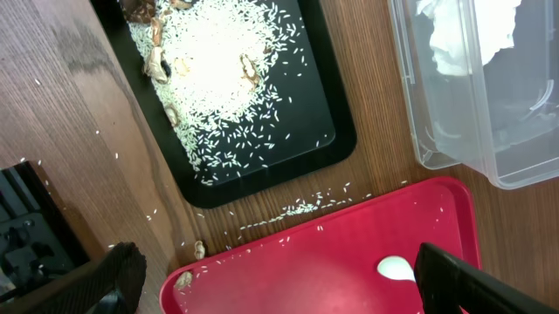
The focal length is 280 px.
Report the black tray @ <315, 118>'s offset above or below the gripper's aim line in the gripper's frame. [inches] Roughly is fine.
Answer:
The gripper should go 1in down.
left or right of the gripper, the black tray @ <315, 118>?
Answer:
For the black tray @ <315, 118>, it's right.
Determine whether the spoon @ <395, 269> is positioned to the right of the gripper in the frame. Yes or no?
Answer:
yes
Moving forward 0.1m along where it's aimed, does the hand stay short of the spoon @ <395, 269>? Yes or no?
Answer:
yes
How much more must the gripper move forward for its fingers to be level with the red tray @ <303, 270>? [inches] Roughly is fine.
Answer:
Around 8in to go.
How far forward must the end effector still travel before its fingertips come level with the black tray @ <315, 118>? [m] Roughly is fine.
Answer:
Around 0.24m forward.
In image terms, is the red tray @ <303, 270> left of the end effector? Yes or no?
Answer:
no
